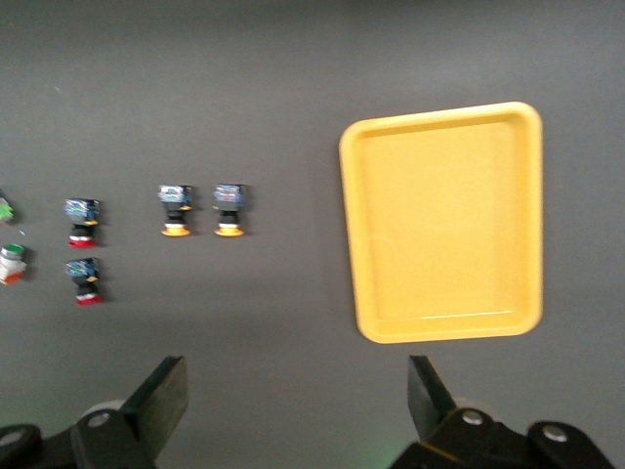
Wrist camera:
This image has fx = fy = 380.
- the yellow tray at (443, 220) camera depth: 21.9 inches
- pixel (571, 323) camera depth: 22.5 inches
- pixel (284, 187) camera depth: 22.8 inches
- the yellow buttons at (175, 210) camera depth: 22.8 inches
- pixel (235, 120) camera depth: 22.2 inches
- pixel (86, 201) camera depth: 23.7 inches
- real distance the yellow buttons at (175, 210) to pixel (571, 323): 24.8 inches
- pixel (279, 50) range from camera: 21.1 inches
